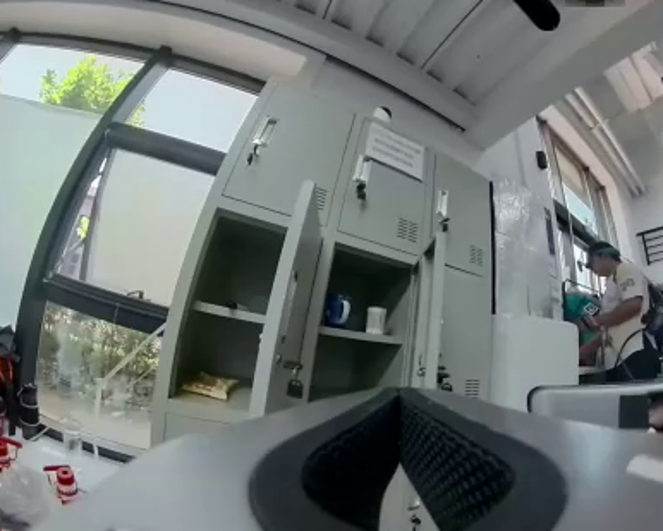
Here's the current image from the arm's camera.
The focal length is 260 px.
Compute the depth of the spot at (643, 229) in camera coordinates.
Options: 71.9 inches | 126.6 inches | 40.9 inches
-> 126.6 inches
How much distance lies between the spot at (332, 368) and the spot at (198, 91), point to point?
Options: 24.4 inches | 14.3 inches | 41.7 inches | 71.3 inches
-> 71.3 inches
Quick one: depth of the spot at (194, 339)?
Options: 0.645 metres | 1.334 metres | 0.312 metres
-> 0.645 metres
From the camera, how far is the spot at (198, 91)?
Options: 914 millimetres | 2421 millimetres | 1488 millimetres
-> 1488 millimetres
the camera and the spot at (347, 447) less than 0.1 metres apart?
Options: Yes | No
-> Yes
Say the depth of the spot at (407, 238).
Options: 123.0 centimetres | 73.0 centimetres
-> 73.0 centimetres
